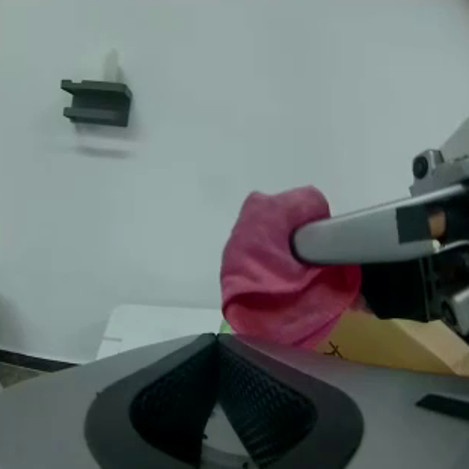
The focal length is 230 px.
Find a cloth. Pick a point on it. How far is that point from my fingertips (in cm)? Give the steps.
Where the fingertips would meet: pixel (234, 328), depth ~ 11.0 cm
Cloth: pixel (282, 299), depth ~ 13.4 cm
Forward = object depth - fingertip depth = 13.4 - 11.0 = 2.4 cm
Right of the fingertips ~ 3.1 cm
Down from the fingertips ~ -0.7 cm
Straight-line distance = sqrt(forward**2 + right**2 + down**2) = sqrt(2.4**2 + 3.1**2 + (-0.7)**2) = 4.0 cm
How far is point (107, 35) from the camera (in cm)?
49.3
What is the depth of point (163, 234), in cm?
69.2
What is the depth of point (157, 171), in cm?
63.4
